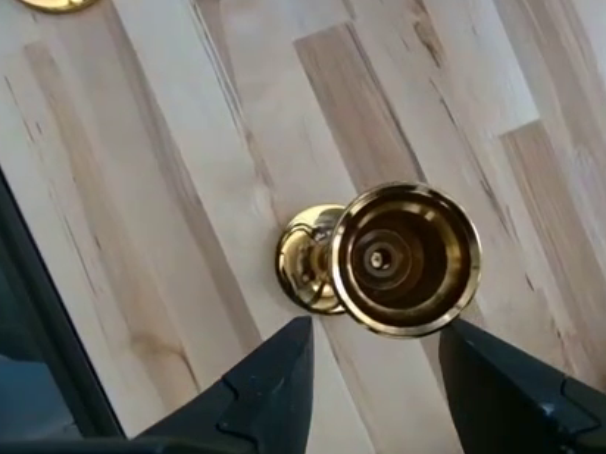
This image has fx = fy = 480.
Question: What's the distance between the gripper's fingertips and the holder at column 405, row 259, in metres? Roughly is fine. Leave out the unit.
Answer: 0.02

